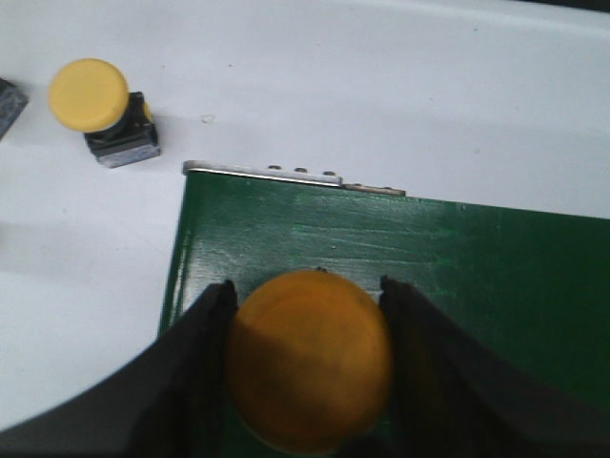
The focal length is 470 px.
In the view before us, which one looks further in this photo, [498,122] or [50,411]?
[498,122]

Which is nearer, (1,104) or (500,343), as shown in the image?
(500,343)

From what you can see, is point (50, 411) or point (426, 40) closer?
point (50, 411)

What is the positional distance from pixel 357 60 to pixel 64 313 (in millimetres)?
247

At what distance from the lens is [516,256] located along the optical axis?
233 millimetres

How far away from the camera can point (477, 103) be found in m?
0.321

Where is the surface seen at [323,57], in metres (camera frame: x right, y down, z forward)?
(0.012, -0.103, 0.322)

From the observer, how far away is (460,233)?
0.234m

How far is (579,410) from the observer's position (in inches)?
2.63

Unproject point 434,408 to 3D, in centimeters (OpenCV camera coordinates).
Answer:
(2.4, 3.7, 8.8)

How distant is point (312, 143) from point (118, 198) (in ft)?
0.421

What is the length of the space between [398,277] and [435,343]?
0.460 feet

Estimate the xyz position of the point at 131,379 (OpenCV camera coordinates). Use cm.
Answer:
(-2.8, 2.8, 7.6)

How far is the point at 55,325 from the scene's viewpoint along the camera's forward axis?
279 millimetres

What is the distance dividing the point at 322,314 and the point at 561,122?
286mm

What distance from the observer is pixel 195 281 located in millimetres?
223

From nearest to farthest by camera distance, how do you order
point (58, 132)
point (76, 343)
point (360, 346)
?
point (360, 346), point (76, 343), point (58, 132)

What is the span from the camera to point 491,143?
316 mm

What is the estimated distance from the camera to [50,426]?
6.4 centimetres

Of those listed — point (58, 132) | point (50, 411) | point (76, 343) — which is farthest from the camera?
point (58, 132)

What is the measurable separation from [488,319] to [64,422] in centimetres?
20.4

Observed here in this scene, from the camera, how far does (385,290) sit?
4.77 inches

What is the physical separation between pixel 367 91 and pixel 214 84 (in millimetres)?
103
